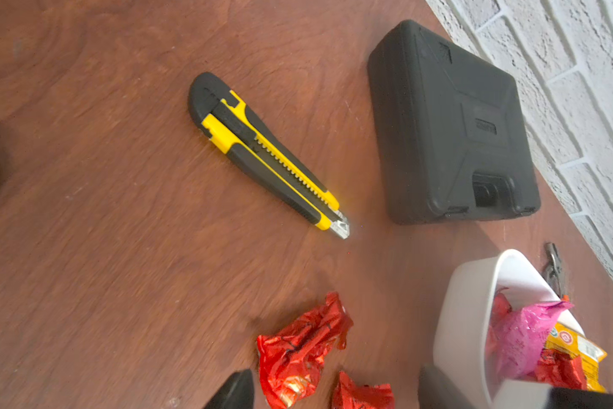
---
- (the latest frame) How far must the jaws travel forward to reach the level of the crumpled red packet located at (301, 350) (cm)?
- 7.9 centimetres
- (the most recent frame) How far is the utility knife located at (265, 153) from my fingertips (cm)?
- 17.2 centimetres
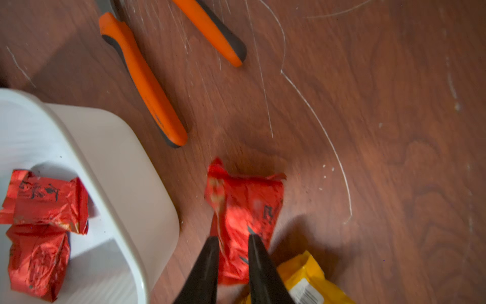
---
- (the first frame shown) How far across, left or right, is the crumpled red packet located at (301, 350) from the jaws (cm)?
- 2.8 centimetres left
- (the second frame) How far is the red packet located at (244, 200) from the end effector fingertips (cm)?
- 2.4 centimetres
